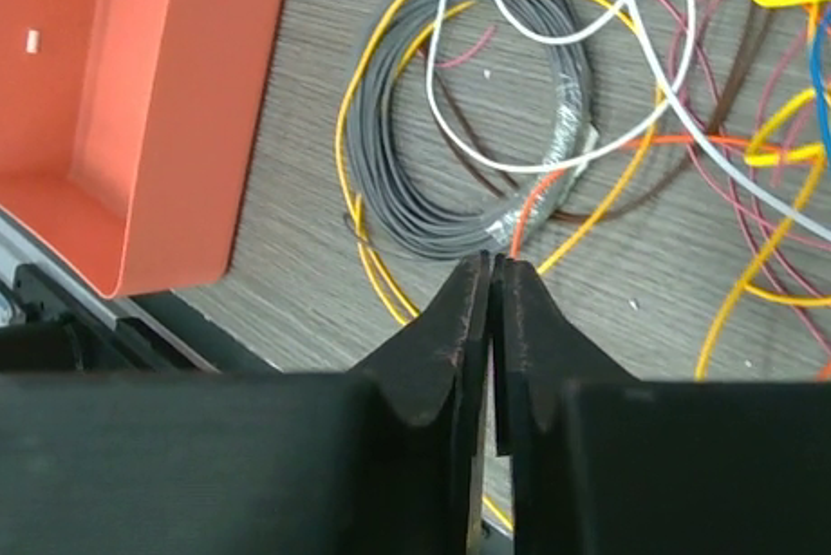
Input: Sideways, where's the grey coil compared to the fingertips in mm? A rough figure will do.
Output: Left by 31 mm
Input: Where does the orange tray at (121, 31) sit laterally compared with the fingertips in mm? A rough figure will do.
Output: Left by 242 mm
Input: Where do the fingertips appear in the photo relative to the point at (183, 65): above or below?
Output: Below
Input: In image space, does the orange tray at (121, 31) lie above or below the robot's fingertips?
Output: Above
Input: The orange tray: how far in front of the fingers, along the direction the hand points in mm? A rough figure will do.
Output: ~278 mm
